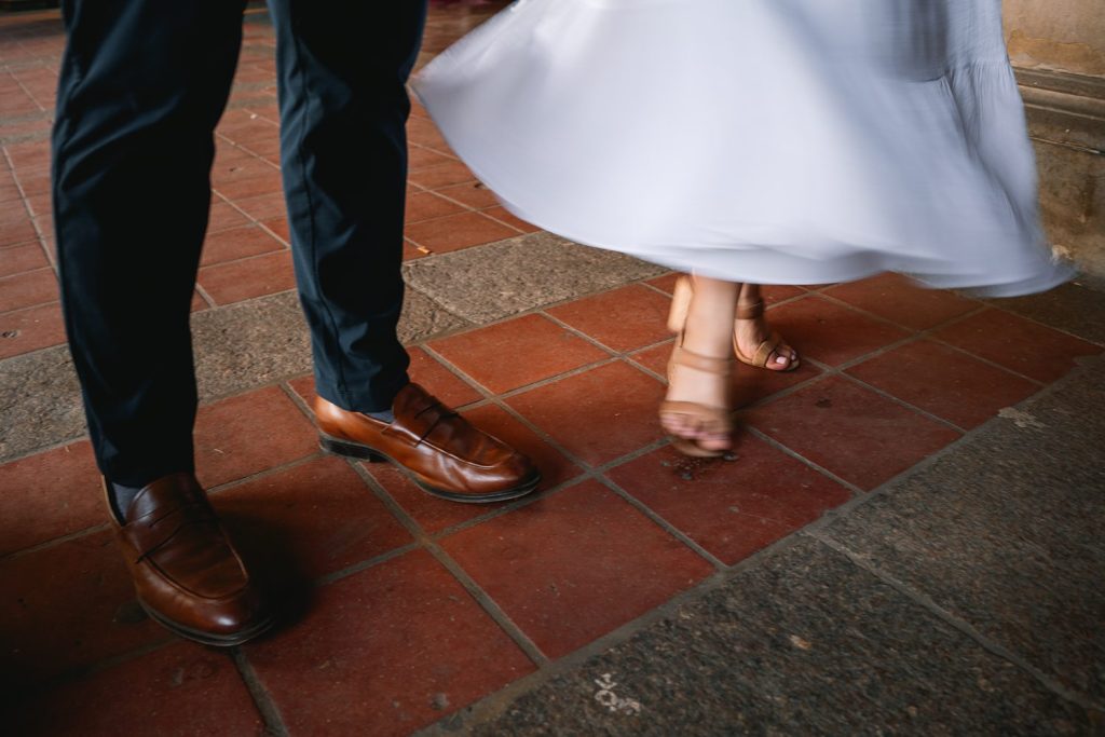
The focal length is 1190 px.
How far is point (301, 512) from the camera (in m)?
1.39
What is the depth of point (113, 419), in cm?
119.2
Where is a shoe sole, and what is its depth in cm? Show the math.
Position in the image: (426, 488)
Endpoints: (318, 444), (533, 490)
Size in the image = sqrt((533 - 318)^2 + (490 - 444)^2) = 220 px
Physical size ≈ 26.8 cm
Distance from the camera = focal length * physical size / size in the image = 1190 * 26.8 / 220 = 145.0 cm
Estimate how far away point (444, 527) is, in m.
1.35
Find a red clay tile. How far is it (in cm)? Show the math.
Position in the image: (574, 564)
Endpoints: (442, 545), (711, 567)
Size in the image = sqrt((711 - 442)^2 + (567 - 545)^2) = 270 px
Physical size ≈ 29.4 cm
Distance from the camera = focal length * physical size / size in the image = 1190 * 29.4 / 270 = 129.6 cm
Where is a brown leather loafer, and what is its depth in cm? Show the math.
Position in the image: (431, 448)
Endpoints: (314, 408), (537, 482)
Size in the image = sqrt((537 - 314)^2 + (482 - 408)^2) = 235 px
Physical size ≈ 27.6 cm
Distance from the camera = focal length * physical size / size in the image = 1190 * 27.6 / 235 = 139.8 cm
